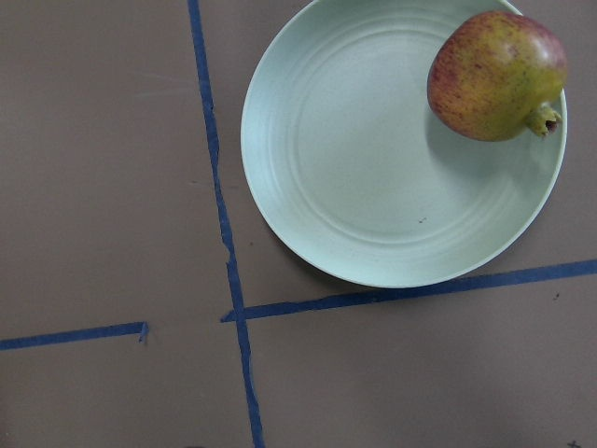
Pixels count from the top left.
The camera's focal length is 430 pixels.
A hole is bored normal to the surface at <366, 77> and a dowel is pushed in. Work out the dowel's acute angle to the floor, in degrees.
87 degrees
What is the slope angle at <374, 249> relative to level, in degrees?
24 degrees
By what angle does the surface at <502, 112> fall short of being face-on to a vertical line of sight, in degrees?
33 degrees
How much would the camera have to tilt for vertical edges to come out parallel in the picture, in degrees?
76 degrees
